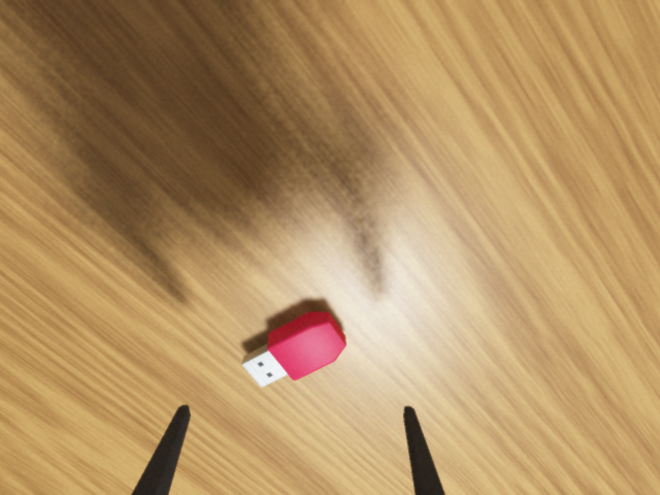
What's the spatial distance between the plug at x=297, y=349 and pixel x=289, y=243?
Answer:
Close to 3.5 cm.
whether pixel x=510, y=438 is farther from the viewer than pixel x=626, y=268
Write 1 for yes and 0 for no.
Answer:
1
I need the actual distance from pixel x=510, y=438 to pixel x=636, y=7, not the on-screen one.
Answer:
That's roughly 15.0 cm.
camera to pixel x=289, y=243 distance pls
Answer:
It's roughly 14.5 cm from the lens.
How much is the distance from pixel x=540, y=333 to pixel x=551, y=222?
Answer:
The distance is about 4.2 cm.
